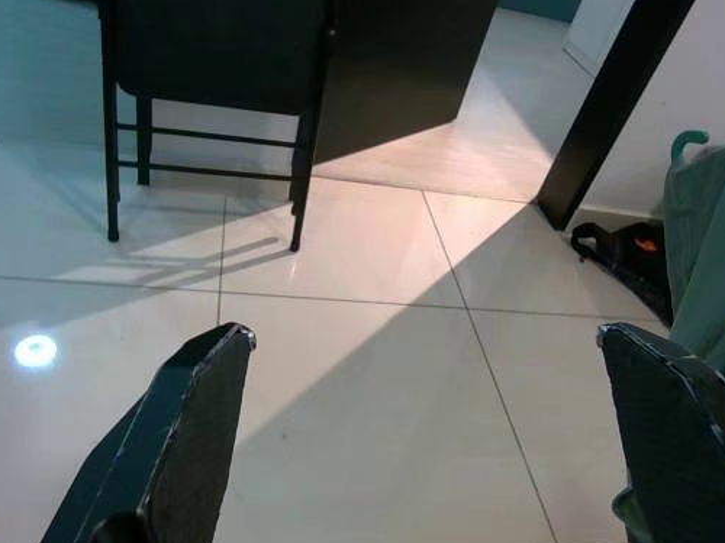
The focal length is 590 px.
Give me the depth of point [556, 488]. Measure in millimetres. 982 millimetres.
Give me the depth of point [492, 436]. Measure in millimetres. 1033 millimetres.
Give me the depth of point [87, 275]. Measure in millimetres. 1095 millimetres.
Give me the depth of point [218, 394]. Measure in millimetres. 84 millimetres.
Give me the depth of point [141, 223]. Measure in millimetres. 1236 millimetres.
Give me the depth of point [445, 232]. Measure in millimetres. 1463 millimetres.
